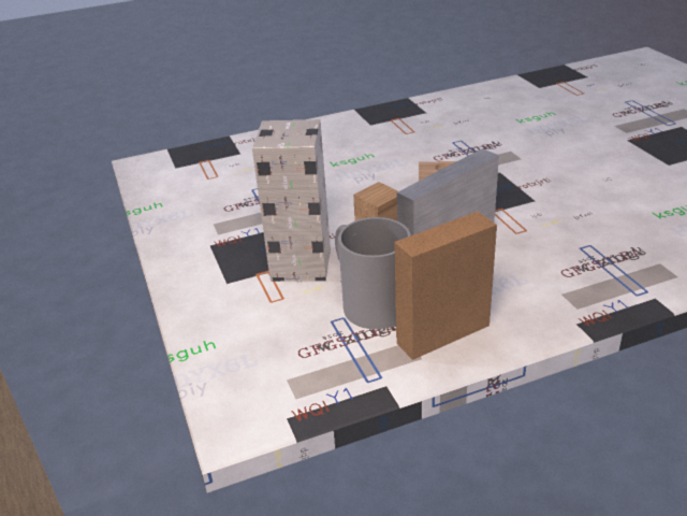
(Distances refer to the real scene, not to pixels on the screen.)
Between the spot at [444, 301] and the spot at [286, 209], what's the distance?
Approximately 21.6 centimetres.
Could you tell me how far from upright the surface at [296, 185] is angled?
Approximately 0°.
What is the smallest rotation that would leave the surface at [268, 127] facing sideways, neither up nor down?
Approximately 90°.
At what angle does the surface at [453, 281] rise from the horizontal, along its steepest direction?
Approximately 90°.
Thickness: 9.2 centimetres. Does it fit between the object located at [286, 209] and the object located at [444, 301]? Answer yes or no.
Yes.
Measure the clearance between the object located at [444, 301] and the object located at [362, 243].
Approximately 2.6 centimetres.
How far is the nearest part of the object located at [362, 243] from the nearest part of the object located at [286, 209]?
Approximately 1.4 centimetres.
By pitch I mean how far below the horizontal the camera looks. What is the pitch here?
Approximately 35°.
